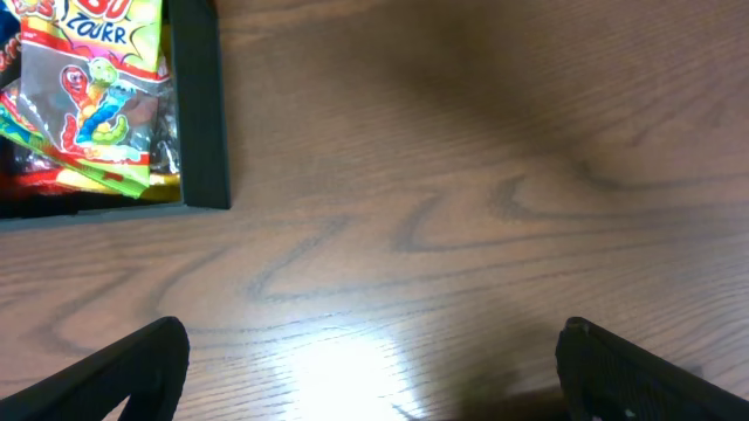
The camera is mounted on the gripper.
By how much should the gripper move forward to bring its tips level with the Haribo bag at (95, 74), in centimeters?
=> 20.2 cm.
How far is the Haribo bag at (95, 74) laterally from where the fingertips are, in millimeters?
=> Left by 192 mm.
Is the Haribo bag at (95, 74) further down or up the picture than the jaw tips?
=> Up.
